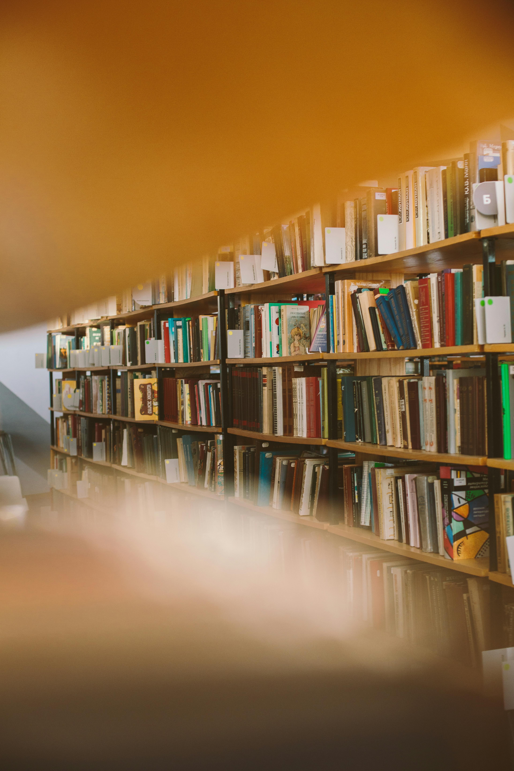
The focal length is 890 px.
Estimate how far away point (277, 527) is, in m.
3.211
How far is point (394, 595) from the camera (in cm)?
269.9
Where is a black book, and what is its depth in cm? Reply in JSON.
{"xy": [467, 195], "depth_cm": 238.0}
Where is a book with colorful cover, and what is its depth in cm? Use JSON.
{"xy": [467, 517], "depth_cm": 248.5}
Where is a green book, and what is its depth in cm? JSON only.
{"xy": [458, 308], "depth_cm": 240.2}
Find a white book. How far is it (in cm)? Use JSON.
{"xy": [438, 516], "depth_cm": 254.3}
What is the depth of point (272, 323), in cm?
317.2
